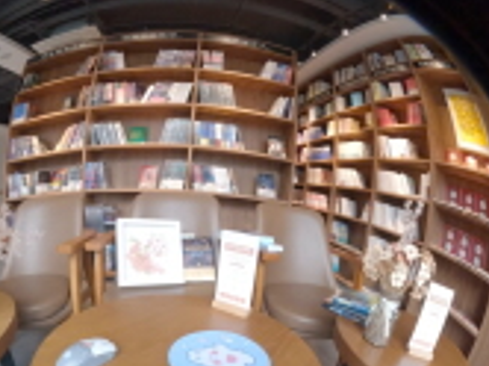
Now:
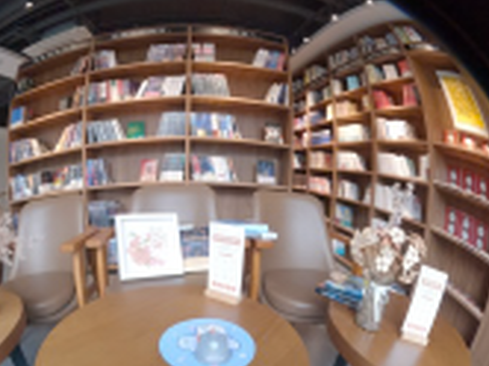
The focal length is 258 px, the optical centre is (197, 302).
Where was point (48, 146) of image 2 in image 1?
[48, 145]
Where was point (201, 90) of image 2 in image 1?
[207, 98]
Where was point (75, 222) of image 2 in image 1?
[73, 224]
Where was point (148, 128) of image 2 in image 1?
[151, 134]
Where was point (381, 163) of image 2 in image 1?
[381, 181]
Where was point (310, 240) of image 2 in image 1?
[312, 255]
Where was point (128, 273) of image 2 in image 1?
[126, 279]
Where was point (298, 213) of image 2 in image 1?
[301, 228]
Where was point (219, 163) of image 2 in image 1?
[220, 174]
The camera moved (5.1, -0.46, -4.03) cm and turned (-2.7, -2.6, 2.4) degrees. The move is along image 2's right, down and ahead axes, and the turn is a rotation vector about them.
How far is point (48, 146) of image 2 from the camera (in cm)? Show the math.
Same point in image 1: (48, 145)
Lens distortion: too large to triangulate
Estimated depth ≈ 180.3 cm
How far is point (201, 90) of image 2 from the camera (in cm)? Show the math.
Same point in image 1: (207, 98)
Lens distortion: too large to triangulate
Estimated depth ≈ 152.6 cm
